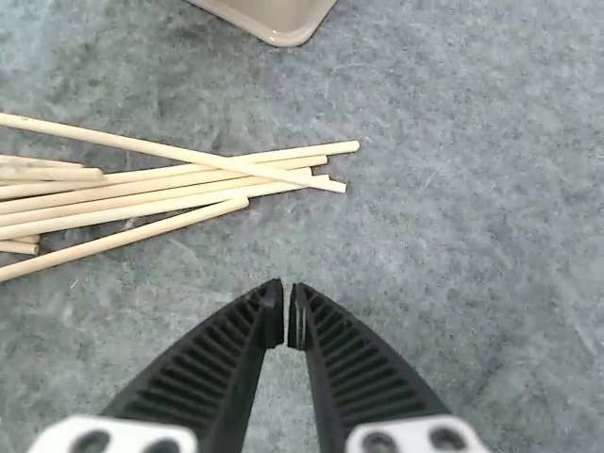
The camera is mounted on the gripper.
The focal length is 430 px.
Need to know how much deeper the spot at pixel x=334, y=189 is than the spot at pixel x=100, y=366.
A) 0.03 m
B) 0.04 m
A) 0.03 m
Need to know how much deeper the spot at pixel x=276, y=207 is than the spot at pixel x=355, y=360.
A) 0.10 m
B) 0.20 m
A) 0.10 m
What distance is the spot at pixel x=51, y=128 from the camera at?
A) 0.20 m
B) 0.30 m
A) 0.20 m
